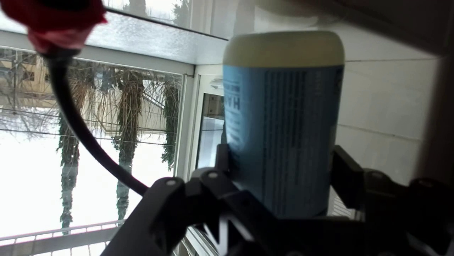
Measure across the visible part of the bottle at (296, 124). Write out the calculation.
Physical span ≈ 5.8 cm
Edges: (225, 124), (337, 124)
Span in pixels = 337 - 225 = 112 px
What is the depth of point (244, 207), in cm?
9.2
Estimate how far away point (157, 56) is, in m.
0.484
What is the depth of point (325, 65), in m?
0.118
